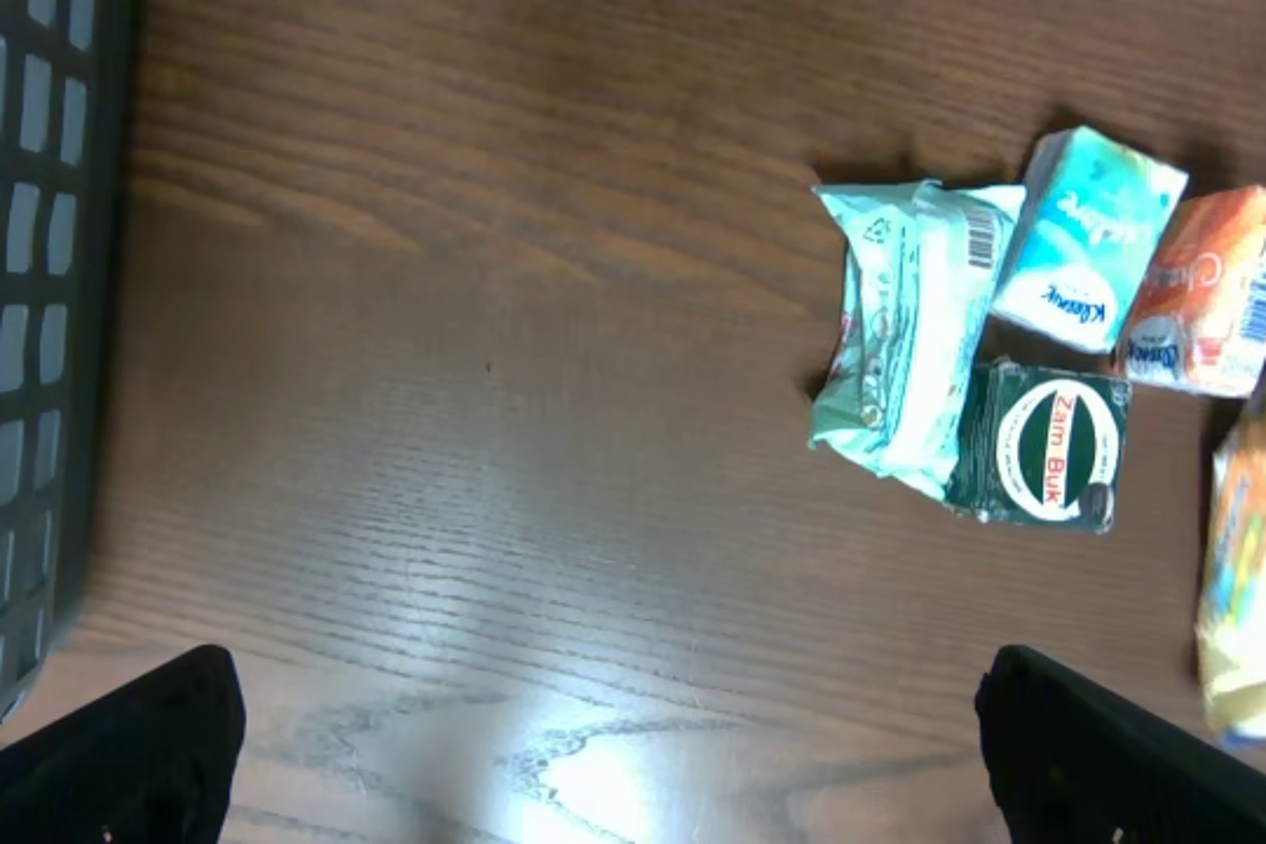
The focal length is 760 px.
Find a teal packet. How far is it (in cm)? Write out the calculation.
Pixel: (929, 233)
Endpoints: (853, 459), (922, 182)
Size in the image = √((922 - 853)² + (459 - 182)²) = 285 px
Physical size ≈ 10.8 cm
Distance = focal length · physical size / size in the image = 760 · 10.8 / 285 = 28.8 cm
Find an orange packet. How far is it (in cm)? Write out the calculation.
Pixel: (1194, 348)
Endpoints: (1180, 388), (1247, 188)
Size in the image = √((1247 - 1180)² + (388 - 188)²) = 211 px
Physical size ≈ 7.4 cm
Distance = focal length · physical size / size in the image = 760 · 7.4 / 211 = 26.7 cm
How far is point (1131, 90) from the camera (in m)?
0.311
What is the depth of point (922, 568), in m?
0.336
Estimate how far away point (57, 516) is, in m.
0.278
